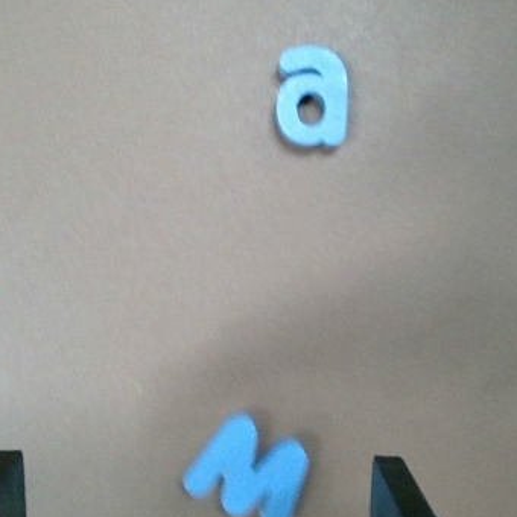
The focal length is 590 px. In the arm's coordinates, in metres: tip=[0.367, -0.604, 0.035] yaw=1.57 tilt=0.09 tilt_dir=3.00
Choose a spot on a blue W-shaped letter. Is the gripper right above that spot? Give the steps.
Blue W-shaped letter: at (269, 484)
Going straight down, the gripper lands at: (204, 444)
Offset right in the picture: about 0.022 m
Offset up in the picture: about -0.013 m
Picture right, in the arm's axes = (cos(yaw), sin(yaw)) = (cos(1.57), sin(1.57)) = (0.001, 1.000)
Picture up, in the arm's axes = (-sin(yaw), cos(yaw)) = (-1.000, 0.001)
Move = offset right * picture right + offset up * picture up = 0.022 * (0.001, 1.000) + (-0.013) * (-1.000, 0.001) = (0.013, 0.022) m
Goal = tip + move = (0.367, -0.604) + (0.013, 0.022) = (0.380, -0.582) m
Length of the move = sqrt(0.013^2 + 0.022^2) = 0.026 m
Lined up (within 0.02 m)? 0.026 >= 0.02, so no
